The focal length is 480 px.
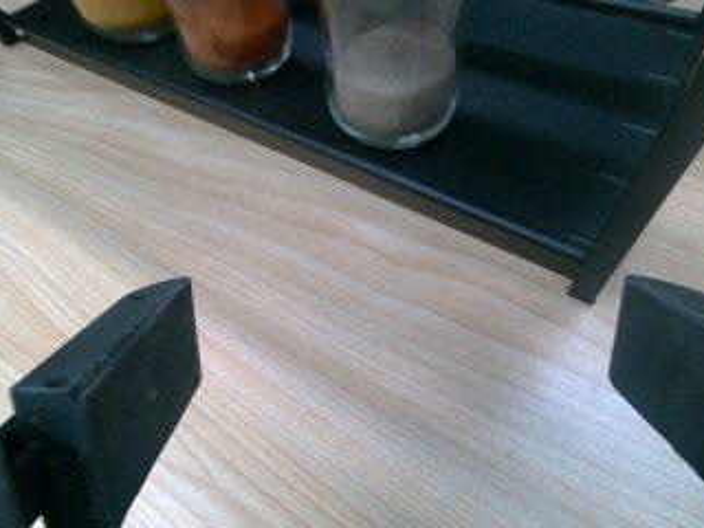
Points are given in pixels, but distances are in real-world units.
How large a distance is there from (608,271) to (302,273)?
0.12 m

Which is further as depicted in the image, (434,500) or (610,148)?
(610,148)

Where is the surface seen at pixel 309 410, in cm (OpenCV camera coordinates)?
(-1.5, 5.1, 16.8)

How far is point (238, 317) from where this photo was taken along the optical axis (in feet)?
0.63

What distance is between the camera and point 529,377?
0.558 feet

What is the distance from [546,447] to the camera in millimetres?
156

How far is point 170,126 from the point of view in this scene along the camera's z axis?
0.863 ft

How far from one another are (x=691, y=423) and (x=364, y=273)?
136mm

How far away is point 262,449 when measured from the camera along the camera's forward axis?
0.16 m

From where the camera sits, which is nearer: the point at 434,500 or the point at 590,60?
the point at 434,500

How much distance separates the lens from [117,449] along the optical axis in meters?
0.07

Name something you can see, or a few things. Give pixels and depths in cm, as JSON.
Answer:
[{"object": "red-brown jar", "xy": [227, 34], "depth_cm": 22.8}, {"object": "beige jar", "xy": [392, 73], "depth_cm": 18.6}]

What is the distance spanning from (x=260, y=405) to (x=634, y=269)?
15.7 centimetres

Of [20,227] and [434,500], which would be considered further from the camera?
[20,227]

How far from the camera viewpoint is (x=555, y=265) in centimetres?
18.9

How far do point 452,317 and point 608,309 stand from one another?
61 millimetres

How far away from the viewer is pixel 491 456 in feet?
0.51

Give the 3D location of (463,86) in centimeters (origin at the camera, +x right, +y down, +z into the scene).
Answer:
(5.8, -9.2, 24.7)
